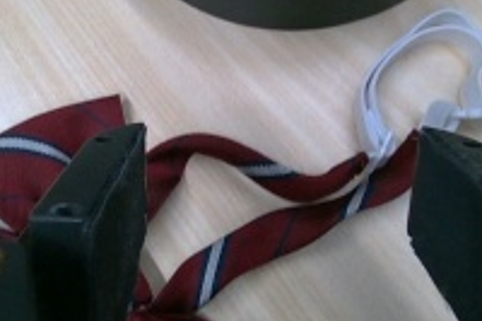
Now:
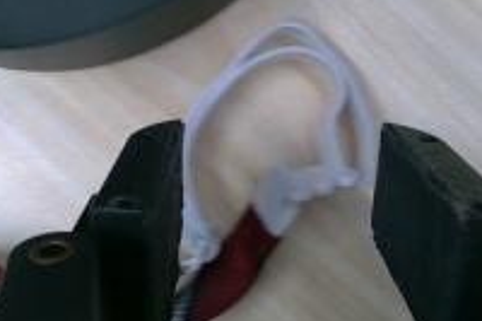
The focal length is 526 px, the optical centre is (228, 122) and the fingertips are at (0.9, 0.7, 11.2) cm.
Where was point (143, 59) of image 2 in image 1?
[337, 29]
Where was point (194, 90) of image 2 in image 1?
[374, 53]
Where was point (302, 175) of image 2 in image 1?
[458, 107]
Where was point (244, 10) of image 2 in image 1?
[411, 6]
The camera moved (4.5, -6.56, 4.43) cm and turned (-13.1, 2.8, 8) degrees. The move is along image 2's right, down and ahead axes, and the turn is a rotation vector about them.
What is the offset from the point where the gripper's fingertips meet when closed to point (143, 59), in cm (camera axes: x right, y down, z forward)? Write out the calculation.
Match in image 1: (337, 29)
Lens distortion: small
Corrected for the turn = (337, 29) rotated by (13.1, -2.8, -8) degrees = (294, -115)
Parallax in y = -115 - 59 = -174 px
Pixels from centre = -115 - 122 = -237 px
Depth = (focal length * move down - pixels from centre * move ahead) / parallax = (526 * (-6.56) - (-237) * 4.43) / (-174) = (-3450.56 - (-1049.91)) / (-174) = -2400.65 / (-174) = 13.8 cm
Right of the camera = (x - centre x) * depth / focal length = (143 - 228) * 13.8 / 526 = -2.2 cm
Down from the camera = (y - centre y) * depth / focal length = (59 - 122) * 13.8 / 526 = -1.7 cm
Offset = (right, down, depth) - fingertips = (-2.2, -1.7, 13.8) - (0.9, 0.7, 11.2) = (-3.1, -2.4, 2.6) cm
Is that point where the fingertips would close? no
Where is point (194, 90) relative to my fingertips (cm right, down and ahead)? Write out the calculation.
Match in image 1: (374, 53)
Lens distortion: small
Corrected for the turn = (374, 53) rotated by (13.1, -2.8, -8) degrees = (335, -93)
Parallax in y = -93 - 90 = -183 px
Pixels from centre = -93 - 122 = -215 px
Depth = (focal length * move down - pixels from centre * move ahead) / parallax = (526 * (-6.56) - (-215) * 4.43) / (-183) = (-3450.56 - (-952.45)) / (-183) = -2498.11 / (-183) = 13.7 cm
Right of the camera = (x - centre x) * depth / focal length = (194 - 228) * 13.7 / 526 = -0.9 cm
Down from the camera = (y - centre y) * depth / focal length = (90 - 122) * 13.7 / 526 = -0.8 cm
Offset = (right, down, depth) - fingertips = (-0.9, -0.8, 13.7) - (0.9, 0.7, 11.2) = (-1.8, -1.5, 2.5) cm
Is that point where the fingertips would close? no
